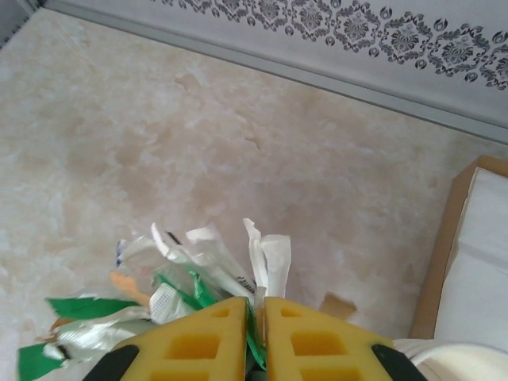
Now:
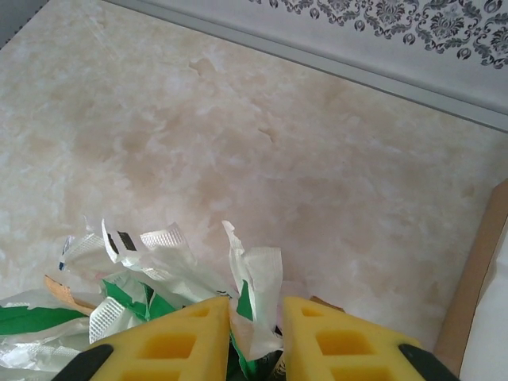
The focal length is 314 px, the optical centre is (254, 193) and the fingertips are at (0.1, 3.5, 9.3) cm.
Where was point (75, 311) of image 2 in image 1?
[126, 301]
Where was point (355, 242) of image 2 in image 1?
[340, 234]
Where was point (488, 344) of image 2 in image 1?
[455, 310]
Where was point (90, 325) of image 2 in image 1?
[152, 305]
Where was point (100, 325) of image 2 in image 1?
[158, 305]
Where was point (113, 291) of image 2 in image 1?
[165, 279]
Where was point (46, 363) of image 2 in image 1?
[109, 344]
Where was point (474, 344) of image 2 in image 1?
[444, 311]
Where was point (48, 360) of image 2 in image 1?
[110, 341]
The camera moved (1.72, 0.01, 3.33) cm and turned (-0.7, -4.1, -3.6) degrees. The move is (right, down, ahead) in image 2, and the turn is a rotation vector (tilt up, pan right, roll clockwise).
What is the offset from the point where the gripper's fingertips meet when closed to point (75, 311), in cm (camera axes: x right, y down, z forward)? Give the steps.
Match in image 1: (126, 301)
Lens distortion: small
Without the rotation = (126, 301) rotated by (0.7, 4.1, 3.6) degrees = (146, 287)
Shift in x = 146 - 75 = 71 px
Pixels from centre = 146 - 254 = -108 px
Depth = (focal length × move right - pixels from centre × move ahead) / shift = (314 × 1.72 - (-108) × 3.33) / 71 = (540.08 - (-359.64)) / 71 = 899.72 / 71 = 12.7 cm
Right of the camera ≈ -7.4 cm
Down from the camera ≈ 4.8 cm
From the fingertips = (right, down, depth) - fingertips = (-7.4, 4.8, 12.7) - (0.1, 3.5, 9.3) = (-7.5, 1.3, 3.4) cm
If I closed now, would that point be between the fingertips? no
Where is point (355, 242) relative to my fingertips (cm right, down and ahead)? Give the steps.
Match in image 1: (340, 234)
Lens distortion: small
Without the rotation = (340, 234) rotated by (0.7, 4.1, 3.6) degrees = (362, 237)
Shift in x = 362 - 355 = 7 px, too small to triangulate
Estimated depth ≈ 32.2 cm
Right of the camera = (x - centre x) × depth / focal length = (355 - 254) × 32.2 / 314 = 10.4 cm
Down from the camera = (y - centre y) × depth / focal length = (242 - 193) × 32.2 / 314 = 5.0 cm
From the fingertips = (right, down, depth) - fingertips = (10.4, 5.0, 32.2) - (0.1, 3.5, 9.3) = (10.3, 1.5, 22.9) cm
If I closed now, would that point be between the fingertips? no
